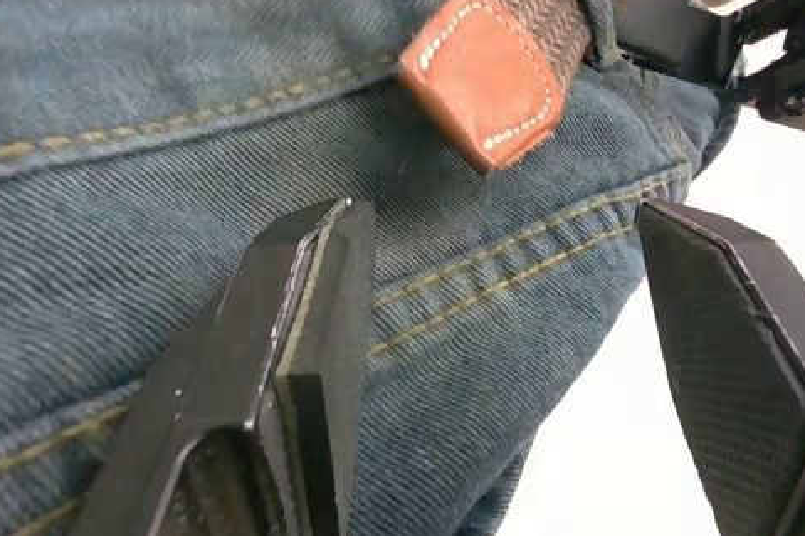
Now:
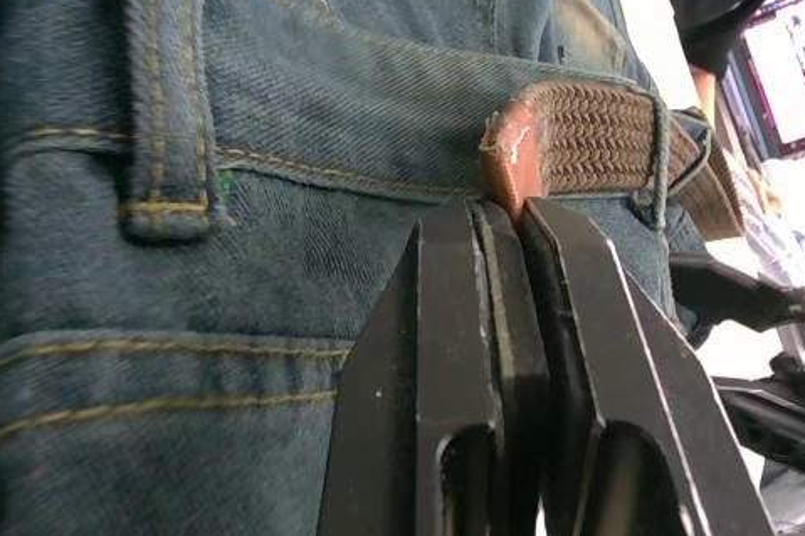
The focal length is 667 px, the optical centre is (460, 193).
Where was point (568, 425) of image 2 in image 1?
on the gripper
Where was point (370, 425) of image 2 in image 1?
on the gripper
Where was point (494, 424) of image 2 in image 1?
on the gripper
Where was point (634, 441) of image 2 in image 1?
on the gripper
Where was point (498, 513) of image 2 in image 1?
on the gripper
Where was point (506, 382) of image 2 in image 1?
on the gripper
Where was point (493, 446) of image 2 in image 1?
on the gripper
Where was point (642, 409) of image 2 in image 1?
on the gripper
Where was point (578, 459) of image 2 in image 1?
on the gripper
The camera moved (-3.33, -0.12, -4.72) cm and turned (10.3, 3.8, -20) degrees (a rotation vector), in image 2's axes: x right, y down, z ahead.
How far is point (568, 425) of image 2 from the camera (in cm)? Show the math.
Match in image 1: it moves with the camera, so can't triangulate
Depth ≈ 6.0 cm
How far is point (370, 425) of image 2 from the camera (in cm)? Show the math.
Match in image 1: it moves with the camera, so can't triangulate
Depth ≈ 5.9 cm
